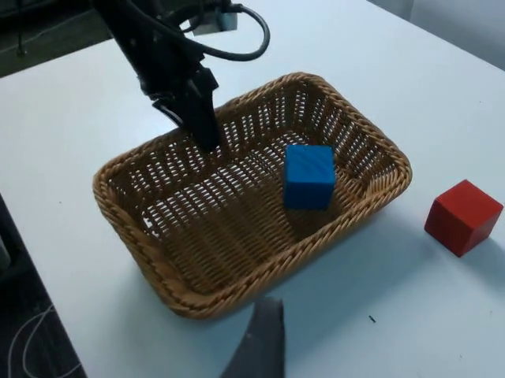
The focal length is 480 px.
Planning a pinch grasp on the blue cube located at (308, 175): how wide is it? A rough figure will do. -> 54 mm
How much is the width of the red cube located at (462, 216)? A rough figure will do. -> 71 mm
Camera distance of the blue cube located at (308, 175)? A rough figure will do. -> 513 mm
Give me the range from the camera to the red cube located at (462, 216). A rough figure will do. -> 485 mm
